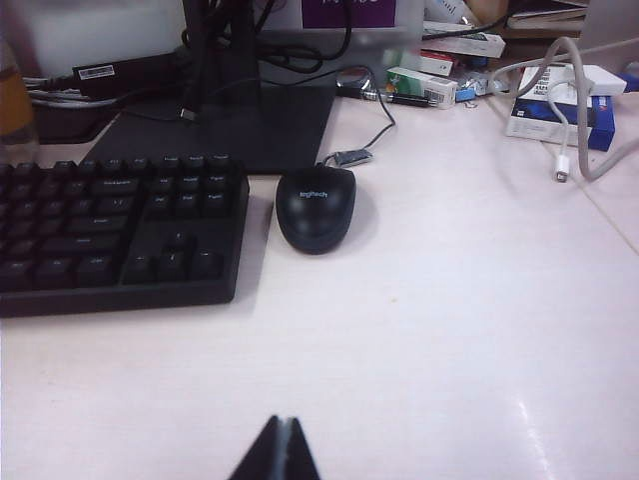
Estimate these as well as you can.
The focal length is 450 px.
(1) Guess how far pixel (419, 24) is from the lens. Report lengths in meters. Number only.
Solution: 0.556
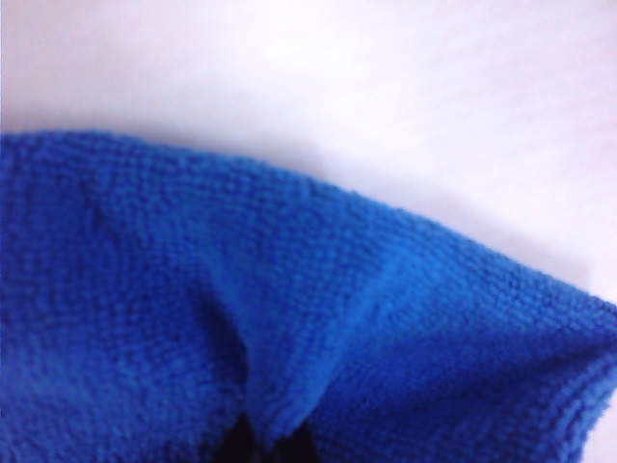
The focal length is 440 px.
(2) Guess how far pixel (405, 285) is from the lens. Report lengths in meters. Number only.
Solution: 0.097
